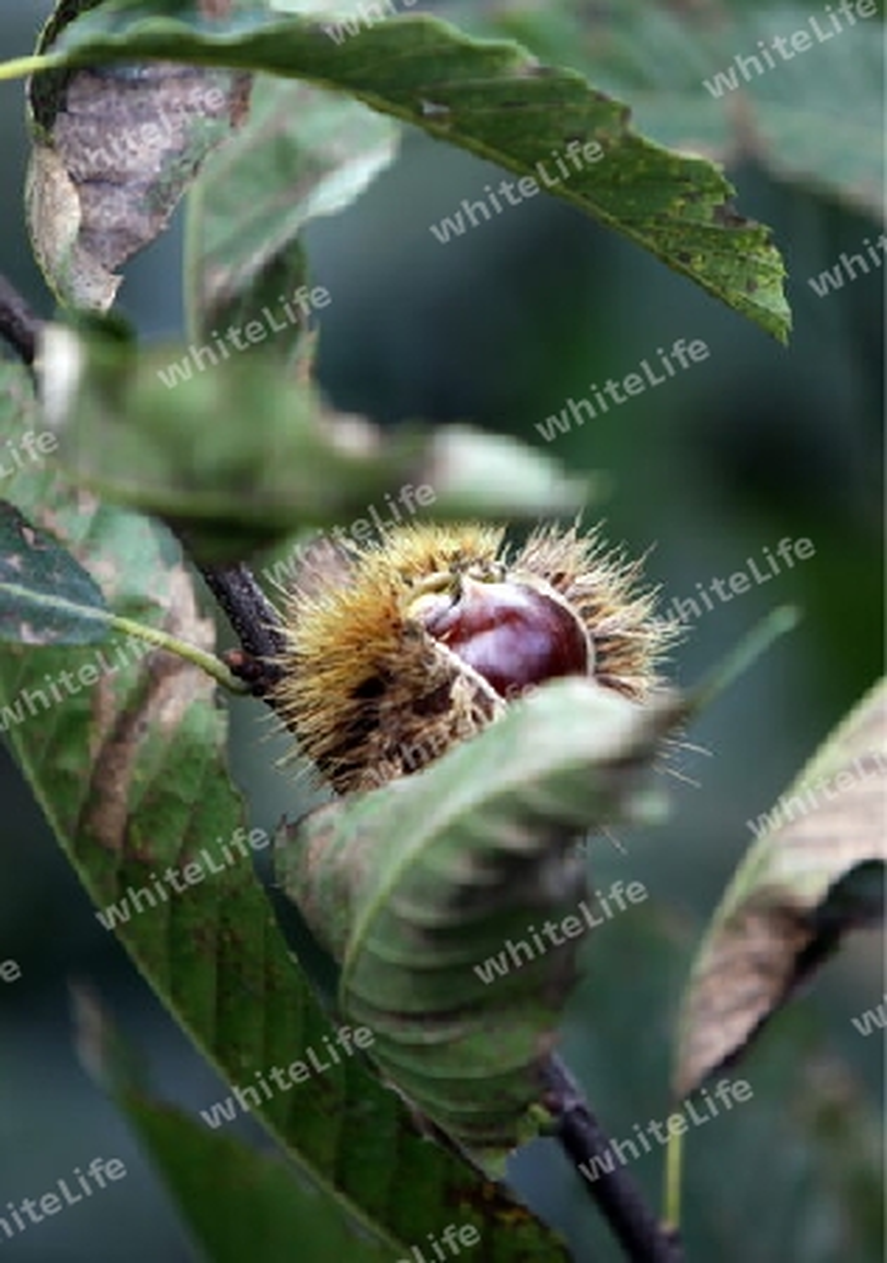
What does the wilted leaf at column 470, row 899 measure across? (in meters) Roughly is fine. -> 0.04 m
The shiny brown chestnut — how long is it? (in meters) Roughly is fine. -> 0.03 m
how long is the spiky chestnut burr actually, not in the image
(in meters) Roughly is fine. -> 0.06 m
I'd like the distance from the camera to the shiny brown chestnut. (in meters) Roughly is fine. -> 0.55 m
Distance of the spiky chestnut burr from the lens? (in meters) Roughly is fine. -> 0.55 m
